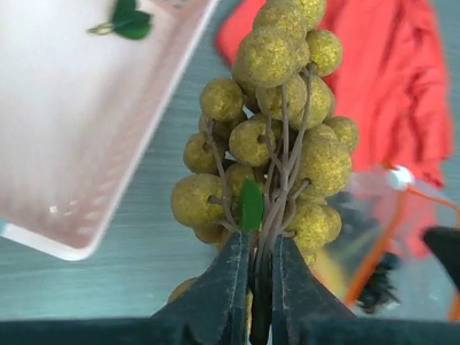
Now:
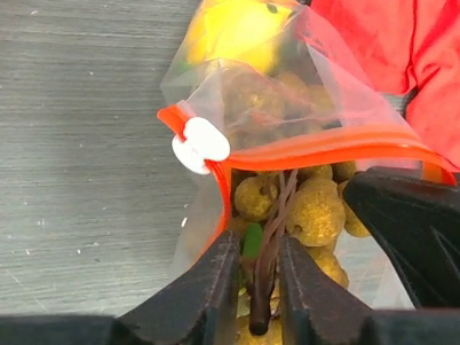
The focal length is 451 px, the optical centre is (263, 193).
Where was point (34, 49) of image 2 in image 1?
[150, 172]
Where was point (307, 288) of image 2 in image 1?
on the gripper
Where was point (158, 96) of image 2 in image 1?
hidden
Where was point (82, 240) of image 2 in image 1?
hidden
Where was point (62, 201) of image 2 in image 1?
[163, 276]
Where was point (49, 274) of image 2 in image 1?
hidden
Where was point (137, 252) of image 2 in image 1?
hidden
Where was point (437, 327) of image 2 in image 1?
on the gripper
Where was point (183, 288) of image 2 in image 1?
on the gripper
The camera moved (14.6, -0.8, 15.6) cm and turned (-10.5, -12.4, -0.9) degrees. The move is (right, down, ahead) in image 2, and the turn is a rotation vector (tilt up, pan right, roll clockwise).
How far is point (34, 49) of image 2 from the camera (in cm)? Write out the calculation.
Match in image 1: (150, 172)
Lens distortion: small
Corrected for the turn = (150, 172) rotated by (10.5, 12.4, 0.9) degrees = (250, 88)
Parallax in x = 250 - 34 = 216 px
Pixels from centre = 250 - 263 = -13 px
Depth = (focal length * move right - pixels from centre * move ahead) / parallax = (451 * 14.6 - (-13) * 15.6) / 216 = (6584.6 - (-202.8)) / 216 = 6787.4 / 216 = 31.4 cm
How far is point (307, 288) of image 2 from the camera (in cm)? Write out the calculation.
Match in image 1: it moves with the camera, so can't triangulate
Depth by eye ~ 9.7 cm
